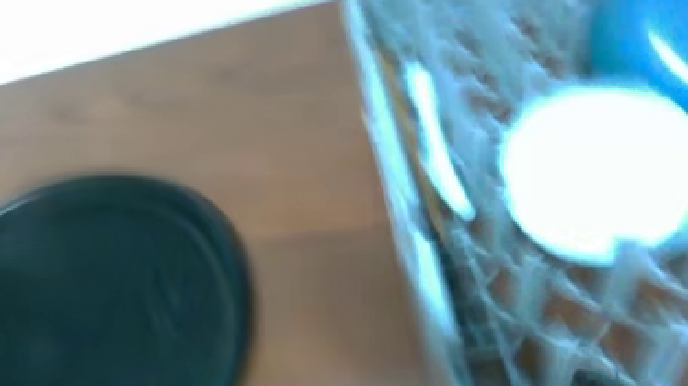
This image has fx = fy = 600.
Guess how far pixel column 409, row 193 is from the lens. Use cm. Just the number.
38.0
What distance is pixel column 92, row 340 from the camera at, in cm? Just the number.
45.9
Give me the range from the camera to pixel column 109, row 381. Use cm. Just the number.
43.4
Please tell me the depth of pixel column 172, row 302 as seen from the camera. Use cm. Just the number.
47.1
